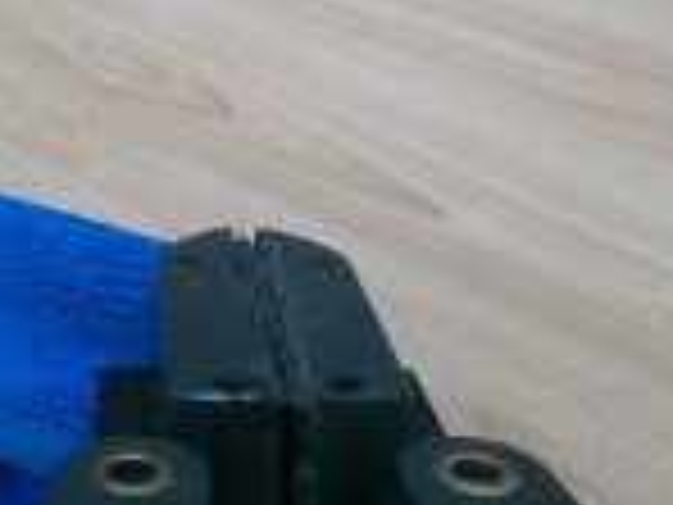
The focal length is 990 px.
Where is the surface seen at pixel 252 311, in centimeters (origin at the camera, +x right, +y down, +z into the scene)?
(-0.8, 0.5, 9.2)

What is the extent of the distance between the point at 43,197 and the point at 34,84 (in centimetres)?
4.9

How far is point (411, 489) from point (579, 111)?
0.271 meters

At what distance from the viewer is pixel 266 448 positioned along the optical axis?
0.078m

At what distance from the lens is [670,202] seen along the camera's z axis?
0.304m

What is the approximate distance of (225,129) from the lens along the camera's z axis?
11.88 inches

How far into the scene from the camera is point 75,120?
297 mm

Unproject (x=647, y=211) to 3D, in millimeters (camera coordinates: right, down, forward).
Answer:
(86, -12, 300)

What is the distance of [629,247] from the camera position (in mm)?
291

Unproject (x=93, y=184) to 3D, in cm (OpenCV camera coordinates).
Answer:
(-7.1, -2.0, 28.1)

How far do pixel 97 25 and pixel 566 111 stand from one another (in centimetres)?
15.4

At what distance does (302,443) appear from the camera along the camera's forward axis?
79 mm

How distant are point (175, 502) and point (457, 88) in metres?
0.273

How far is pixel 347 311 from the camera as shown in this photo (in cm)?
9.3

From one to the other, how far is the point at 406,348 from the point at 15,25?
0.566ft

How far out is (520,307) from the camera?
0.897 feet

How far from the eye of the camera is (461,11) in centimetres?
35.0
